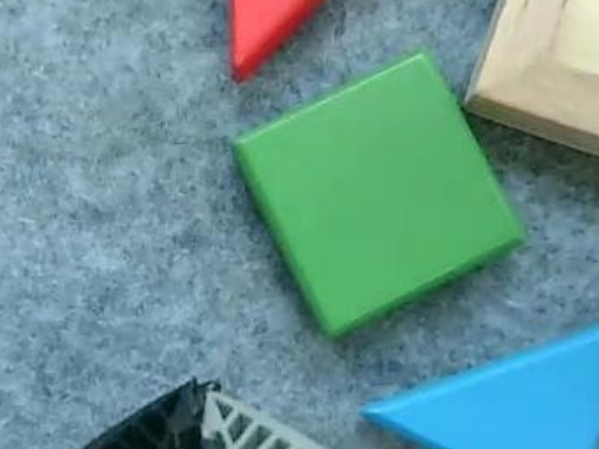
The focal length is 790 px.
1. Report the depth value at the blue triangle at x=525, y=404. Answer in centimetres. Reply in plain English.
The depth of the blue triangle at x=525, y=404 is 12.3 centimeters.
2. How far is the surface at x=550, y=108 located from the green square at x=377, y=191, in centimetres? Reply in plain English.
Measured point to point, the surface at x=550, y=108 and the green square at x=377, y=191 are 3.0 centimeters apart.
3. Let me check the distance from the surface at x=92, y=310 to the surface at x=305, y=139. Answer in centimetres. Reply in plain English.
Taking depth into account, the surface at x=92, y=310 and the surface at x=305, y=139 are 4.6 centimeters apart.
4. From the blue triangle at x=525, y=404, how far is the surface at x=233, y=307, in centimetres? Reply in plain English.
Between the blue triangle at x=525, y=404 and the surface at x=233, y=307, the distance is 4.9 centimeters.
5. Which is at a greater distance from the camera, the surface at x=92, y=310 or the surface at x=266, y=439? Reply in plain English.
Given the surface at x=92, y=310 and the surface at x=266, y=439, the farther one from the lens is the surface at x=92, y=310.
